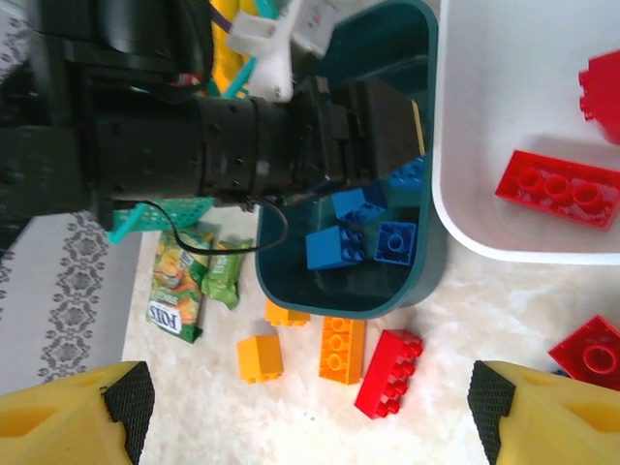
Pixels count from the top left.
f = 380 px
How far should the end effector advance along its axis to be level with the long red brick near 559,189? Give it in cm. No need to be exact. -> 15 centimetres
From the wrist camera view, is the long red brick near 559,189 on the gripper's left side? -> No
